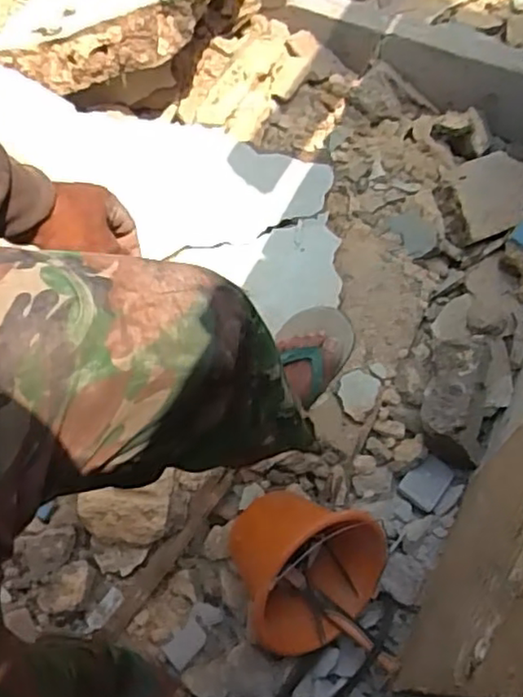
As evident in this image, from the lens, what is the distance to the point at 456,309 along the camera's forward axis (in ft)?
4.381

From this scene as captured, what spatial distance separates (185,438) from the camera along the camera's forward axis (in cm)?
62.8

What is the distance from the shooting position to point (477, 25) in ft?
5.960

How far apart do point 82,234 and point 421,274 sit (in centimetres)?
95.9

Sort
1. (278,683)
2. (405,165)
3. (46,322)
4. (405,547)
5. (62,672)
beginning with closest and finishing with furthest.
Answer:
(46,322) < (62,672) < (278,683) < (405,547) < (405,165)

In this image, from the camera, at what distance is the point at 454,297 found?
1356 millimetres

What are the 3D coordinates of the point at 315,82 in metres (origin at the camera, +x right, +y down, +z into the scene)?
(0.130, -0.634, 1.577)

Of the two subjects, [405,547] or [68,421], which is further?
[405,547]

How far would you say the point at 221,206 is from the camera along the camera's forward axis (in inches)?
50.91

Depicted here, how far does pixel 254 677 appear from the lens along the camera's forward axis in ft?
3.418

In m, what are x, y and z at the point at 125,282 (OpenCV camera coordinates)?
(-0.100, -0.048, 0.484)

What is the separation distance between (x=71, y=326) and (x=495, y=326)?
1.013m

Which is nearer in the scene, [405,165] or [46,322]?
[46,322]

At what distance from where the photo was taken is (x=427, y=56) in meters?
1.564

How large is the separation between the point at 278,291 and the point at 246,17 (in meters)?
0.751

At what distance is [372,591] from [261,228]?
2.329 ft

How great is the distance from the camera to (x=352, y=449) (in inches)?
48.36

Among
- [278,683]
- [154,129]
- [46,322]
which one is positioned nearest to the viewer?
[46,322]

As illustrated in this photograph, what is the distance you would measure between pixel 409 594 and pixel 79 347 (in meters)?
0.902

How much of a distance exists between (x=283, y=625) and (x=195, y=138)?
0.917 meters

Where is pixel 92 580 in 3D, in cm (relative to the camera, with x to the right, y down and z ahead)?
(-31.4, 43.1, 119.7)

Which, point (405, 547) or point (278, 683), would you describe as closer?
point (278, 683)

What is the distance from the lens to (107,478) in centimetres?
63.3
